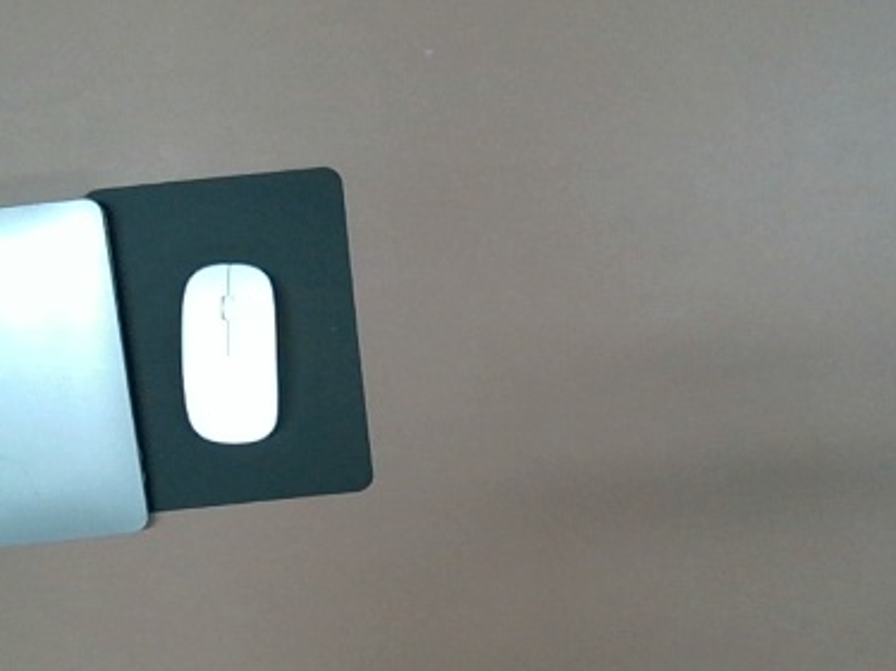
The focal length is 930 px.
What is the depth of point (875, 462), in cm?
62.2
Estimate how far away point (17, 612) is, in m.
0.608
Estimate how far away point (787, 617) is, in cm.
63.4
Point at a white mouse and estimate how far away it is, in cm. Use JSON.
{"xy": [228, 297], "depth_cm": 57.2}
